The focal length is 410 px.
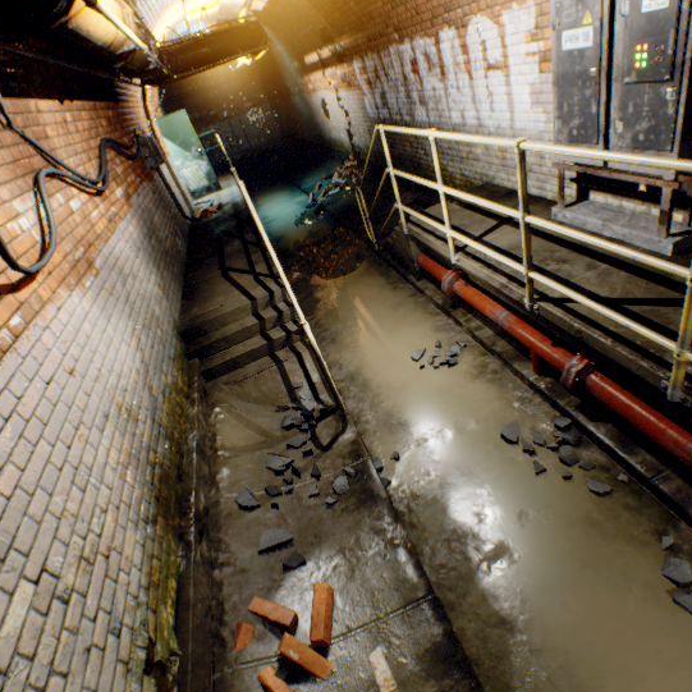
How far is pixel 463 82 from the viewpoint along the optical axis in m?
5.20

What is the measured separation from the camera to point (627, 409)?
284 centimetres

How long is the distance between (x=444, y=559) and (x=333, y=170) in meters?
11.6

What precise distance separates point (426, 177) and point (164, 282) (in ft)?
16.3

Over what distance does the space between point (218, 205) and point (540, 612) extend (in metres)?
9.77

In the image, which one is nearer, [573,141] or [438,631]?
[438,631]

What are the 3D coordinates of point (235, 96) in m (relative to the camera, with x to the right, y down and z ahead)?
(-4.46, -10.11, 16.48)

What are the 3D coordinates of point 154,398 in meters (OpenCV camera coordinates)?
(-1.63, 0.44, 3.50)

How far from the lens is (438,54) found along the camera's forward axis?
17.8 feet

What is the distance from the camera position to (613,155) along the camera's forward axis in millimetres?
2026

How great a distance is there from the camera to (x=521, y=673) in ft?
7.64

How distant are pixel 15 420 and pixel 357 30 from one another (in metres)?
8.16

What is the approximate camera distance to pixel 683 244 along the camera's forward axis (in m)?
3.20

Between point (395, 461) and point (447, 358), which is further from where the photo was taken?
point (447, 358)

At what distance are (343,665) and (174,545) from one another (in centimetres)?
132

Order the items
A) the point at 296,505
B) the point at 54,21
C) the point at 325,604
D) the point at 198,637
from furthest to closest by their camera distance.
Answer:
the point at 296,505, the point at 325,604, the point at 198,637, the point at 54,21

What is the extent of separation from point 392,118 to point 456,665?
8234 millimetres

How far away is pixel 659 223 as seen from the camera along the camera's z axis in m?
3.20

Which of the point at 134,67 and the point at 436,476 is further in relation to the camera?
the point at 134,67

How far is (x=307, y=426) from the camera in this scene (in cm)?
411

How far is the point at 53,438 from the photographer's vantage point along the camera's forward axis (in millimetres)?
2107

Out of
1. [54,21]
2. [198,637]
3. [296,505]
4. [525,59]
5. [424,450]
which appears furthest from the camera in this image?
[525,59]

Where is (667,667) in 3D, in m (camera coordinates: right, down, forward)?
(1.69, 1.69, 2.16)
